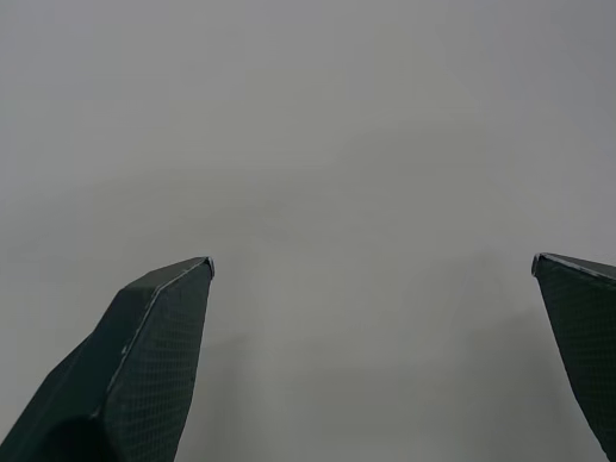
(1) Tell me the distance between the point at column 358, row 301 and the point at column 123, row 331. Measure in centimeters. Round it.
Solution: 6
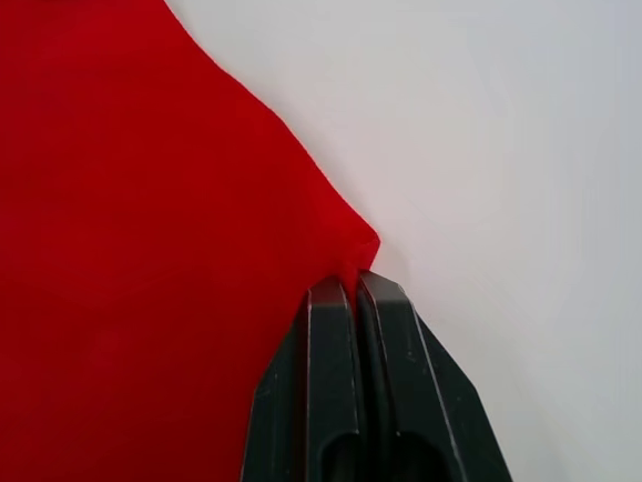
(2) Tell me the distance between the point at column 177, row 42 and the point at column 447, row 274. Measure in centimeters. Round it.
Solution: 11
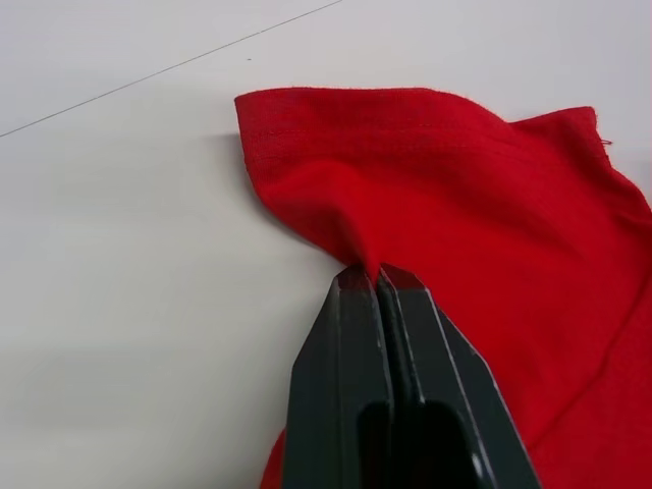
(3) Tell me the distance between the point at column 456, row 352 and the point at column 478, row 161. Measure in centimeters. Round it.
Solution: 7
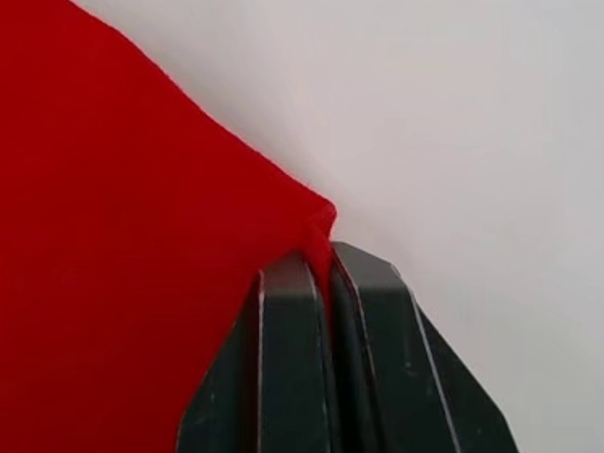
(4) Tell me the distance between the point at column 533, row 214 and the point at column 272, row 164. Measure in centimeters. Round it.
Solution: 5
